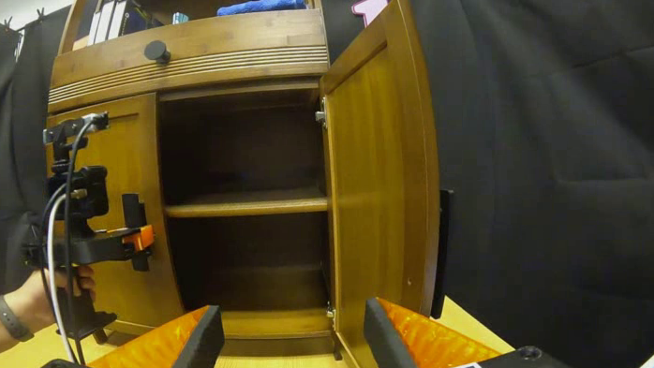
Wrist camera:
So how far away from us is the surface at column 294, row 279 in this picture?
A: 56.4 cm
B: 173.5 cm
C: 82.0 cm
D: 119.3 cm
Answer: C
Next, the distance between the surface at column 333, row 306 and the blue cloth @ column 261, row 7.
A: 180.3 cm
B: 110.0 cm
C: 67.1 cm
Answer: C
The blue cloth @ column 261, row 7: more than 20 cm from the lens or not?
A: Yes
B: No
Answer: A
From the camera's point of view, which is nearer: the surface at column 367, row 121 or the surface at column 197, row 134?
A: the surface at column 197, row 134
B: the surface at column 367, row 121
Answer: B
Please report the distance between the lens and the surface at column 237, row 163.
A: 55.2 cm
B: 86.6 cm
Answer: B
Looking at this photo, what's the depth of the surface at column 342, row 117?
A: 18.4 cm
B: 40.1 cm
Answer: B
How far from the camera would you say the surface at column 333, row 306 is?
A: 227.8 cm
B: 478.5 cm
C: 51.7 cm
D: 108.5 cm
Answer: C
